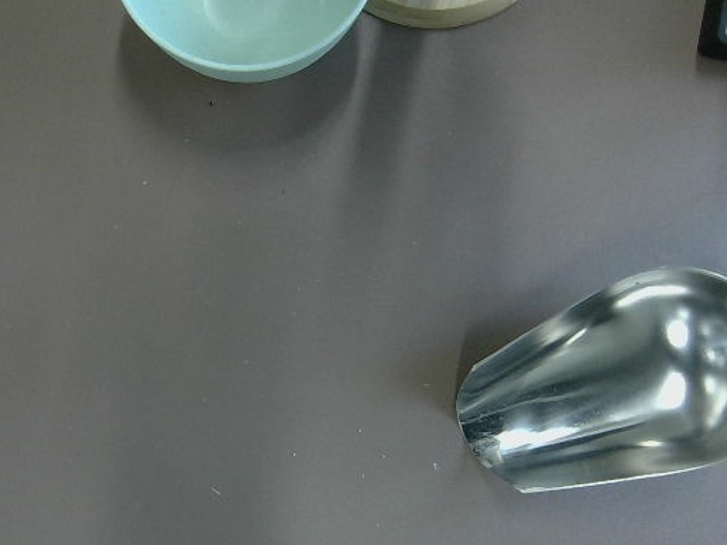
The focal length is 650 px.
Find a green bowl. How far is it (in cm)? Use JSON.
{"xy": [246, 17], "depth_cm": 36.8}
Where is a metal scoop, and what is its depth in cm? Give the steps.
Pixel: (600, 383)
Endpoints: (584, 298), (610, 481)
Size in pixels = sqrt((610 - 584)**2 + (481 - 298)**2) = 185 px
True size ~ 9.5 cm
Depth = focal length * true size / size in pixels = 650 * 9.5 / 185 = 33.4 cm
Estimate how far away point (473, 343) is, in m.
0.356
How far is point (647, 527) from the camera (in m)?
0.346
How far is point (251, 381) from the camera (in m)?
0.359
